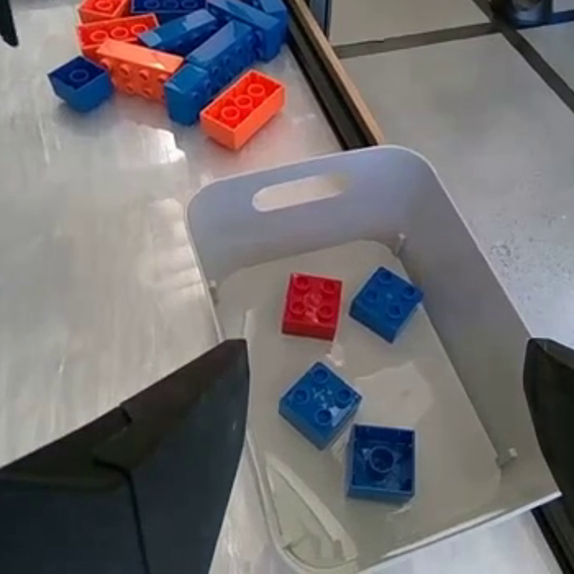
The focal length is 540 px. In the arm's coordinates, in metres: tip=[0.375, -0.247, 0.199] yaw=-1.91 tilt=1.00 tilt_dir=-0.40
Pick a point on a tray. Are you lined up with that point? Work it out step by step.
Tray: pixel (464, 312)
Where the gripper would land, going straight down: (316, 546)
Error right in the picture ≈ 0.074 m
Error up in the picture ≈ 0.108 m
Picture right, in the arm's axes = (cos(yaw), sin(yaw)) = (cos(-1.91), sin(-1.91)) = (-0.333, -0.943)
Picture up, in the arm's axes = (-sin(yaw), cos(yaw)) = (0.943, -0.333)
Move = error right * picture right + error up * picture up = 0.074 * (-0.333, -0.943) + 0.108 * (0.943, -0.333) = (0.077, -0.106) m
New position = tip + move = (0.375, -0.247) + (0.077, -0.106) = (0.452, -0.353) m
Distance to move = sqrt(0.077^2 + (-0.106)^2) = 0.131 m
Lined up (within 0.02 m)? 0.131 >= 0.02, so no
